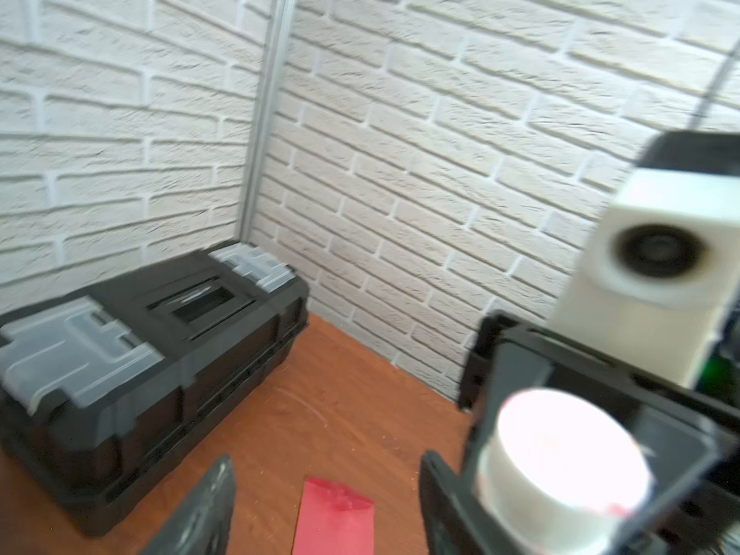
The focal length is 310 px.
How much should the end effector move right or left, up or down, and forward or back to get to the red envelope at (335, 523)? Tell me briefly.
0.7 centimeters to the right, 38.0 centimeters down and 18.4 centimeters forward in the hand's frame.
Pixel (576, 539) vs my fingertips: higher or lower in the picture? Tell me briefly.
In the picture, pixel (576, 539) appears lower than the fingertips.
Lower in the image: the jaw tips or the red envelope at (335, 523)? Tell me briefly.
The red envelope at (335, 523) is lower in the image.
